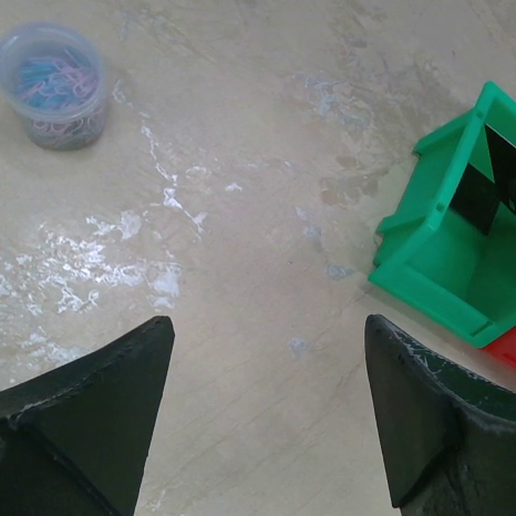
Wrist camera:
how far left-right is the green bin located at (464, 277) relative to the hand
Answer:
Seen from the wrist camera, the green bin is offset from the fingertips by 171 mm to the right.
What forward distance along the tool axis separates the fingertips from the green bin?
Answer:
The approach depth from the fingertips to the green bin is about 172 mm.
